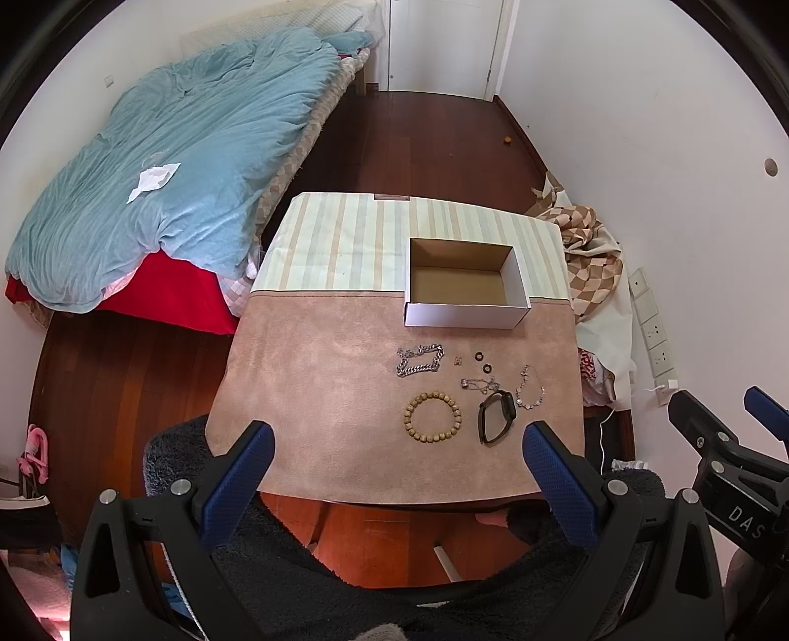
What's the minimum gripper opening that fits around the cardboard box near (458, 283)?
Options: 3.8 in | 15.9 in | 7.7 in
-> 7.7 in
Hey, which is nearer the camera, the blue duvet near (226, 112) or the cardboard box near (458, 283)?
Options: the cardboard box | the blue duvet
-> the cardboard box
